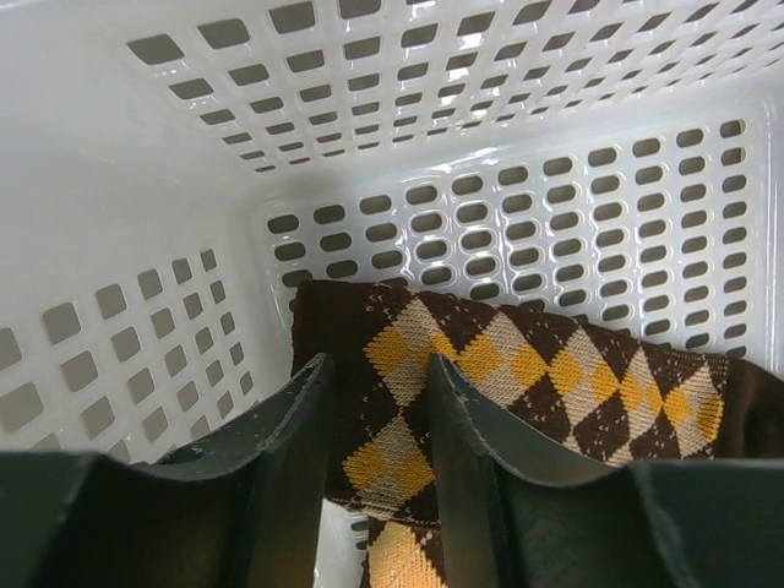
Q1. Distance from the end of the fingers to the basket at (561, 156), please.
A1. 9.3 centimeters

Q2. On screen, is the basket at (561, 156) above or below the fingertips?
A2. above

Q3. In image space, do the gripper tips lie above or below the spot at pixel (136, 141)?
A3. below

